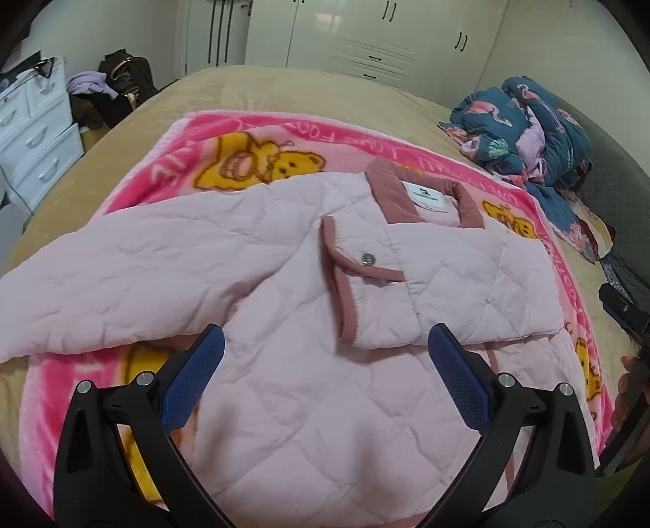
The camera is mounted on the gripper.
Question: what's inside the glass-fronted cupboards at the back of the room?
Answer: can't see inside, the doors are solid

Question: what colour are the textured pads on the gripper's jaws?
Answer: the pads are dark blue.

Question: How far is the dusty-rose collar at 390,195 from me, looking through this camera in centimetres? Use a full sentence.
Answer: The z-distance from the camera to the dusty-rose collar at 390,195 is 34.8 cm.

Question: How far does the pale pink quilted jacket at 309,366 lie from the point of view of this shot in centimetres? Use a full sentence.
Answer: The distance from the camera to the pale pink quilted jacket at 309,366 is 19.5 cm.

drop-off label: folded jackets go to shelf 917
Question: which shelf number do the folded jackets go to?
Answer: shelf 917

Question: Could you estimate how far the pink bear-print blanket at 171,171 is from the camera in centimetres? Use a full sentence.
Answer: From the look of it, the pink bear-print blanket at 171,171 is 31.9 cm from the camera.

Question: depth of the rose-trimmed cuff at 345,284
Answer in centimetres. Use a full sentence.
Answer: The rose-trimmed cuff at 345,284 appears at a camera distance of 22.5 cm.

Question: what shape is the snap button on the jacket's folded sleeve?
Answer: it's round.

